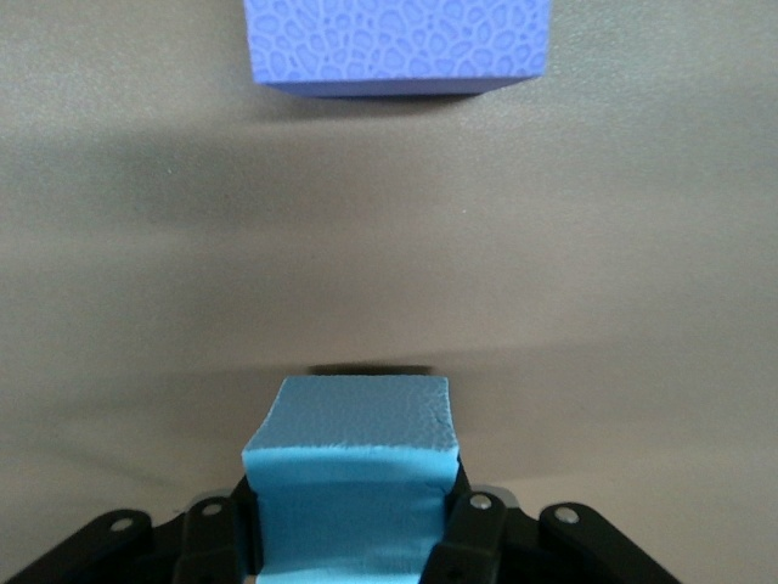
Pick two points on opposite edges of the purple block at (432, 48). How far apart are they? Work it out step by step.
Physical span ≈ 5.4 cm
Edges: (249, 48), (547, 48)
Span in pixels = 547 - 249 = 298 px
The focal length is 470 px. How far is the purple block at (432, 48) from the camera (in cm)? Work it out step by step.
Depth = focal length × physical span / span in pixels = 470 × 5.4 / 298 = 8.5 cm
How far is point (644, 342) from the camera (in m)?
0.173
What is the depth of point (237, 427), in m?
0.183
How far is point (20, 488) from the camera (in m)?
0.192
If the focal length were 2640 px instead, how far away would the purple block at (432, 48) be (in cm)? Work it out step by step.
Depth = focal length × physical span / span in pixels = 2640 × 5.4 / 298 = 47.8 cm
